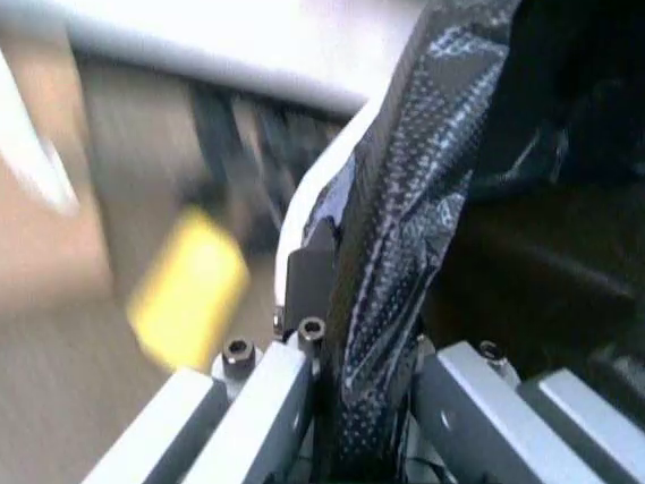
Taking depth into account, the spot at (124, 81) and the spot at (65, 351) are 0.239 m apart.
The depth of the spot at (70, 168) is 0.314 m.
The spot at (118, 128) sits 0.402 m from the camera.
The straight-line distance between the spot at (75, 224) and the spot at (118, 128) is 0.128 m.
